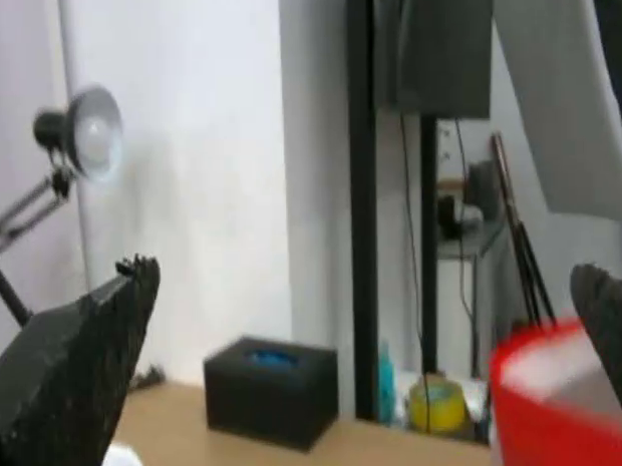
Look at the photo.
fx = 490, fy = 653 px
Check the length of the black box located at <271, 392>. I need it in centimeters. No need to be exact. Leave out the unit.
23

